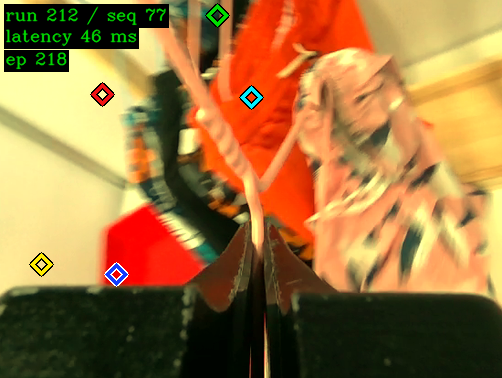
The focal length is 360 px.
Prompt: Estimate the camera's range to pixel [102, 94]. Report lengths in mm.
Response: Approx. 890 mm

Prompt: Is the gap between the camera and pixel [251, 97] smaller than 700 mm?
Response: Yes

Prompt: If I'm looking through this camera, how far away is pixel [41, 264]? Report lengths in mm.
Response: Approx. 888 mm

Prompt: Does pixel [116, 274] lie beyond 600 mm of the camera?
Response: Yes

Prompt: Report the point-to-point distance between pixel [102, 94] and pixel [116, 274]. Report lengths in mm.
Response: Approx. 450 mm

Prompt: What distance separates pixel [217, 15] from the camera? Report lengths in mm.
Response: Approx. 475 mm

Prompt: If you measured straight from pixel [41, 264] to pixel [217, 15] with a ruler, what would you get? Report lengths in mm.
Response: Approx. 746 mm

